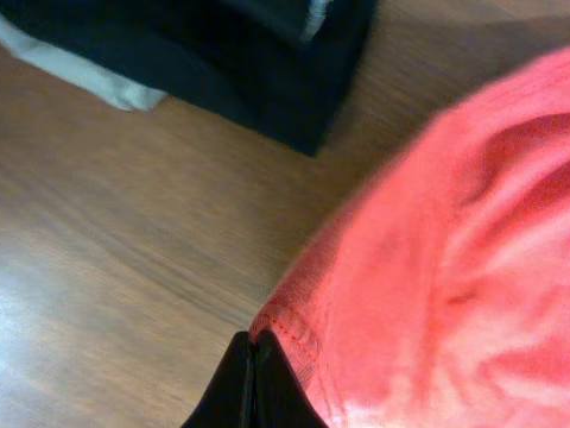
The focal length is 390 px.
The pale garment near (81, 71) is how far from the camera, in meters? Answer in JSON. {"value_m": 0.225}
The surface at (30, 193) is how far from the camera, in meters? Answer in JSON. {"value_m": 0.250}
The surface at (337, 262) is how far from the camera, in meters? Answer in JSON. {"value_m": 0.258}
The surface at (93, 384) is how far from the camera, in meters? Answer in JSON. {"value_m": 0.261}
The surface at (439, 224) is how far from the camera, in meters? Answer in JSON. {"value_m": 0.266}
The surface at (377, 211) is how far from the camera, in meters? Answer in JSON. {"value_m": 0.261}
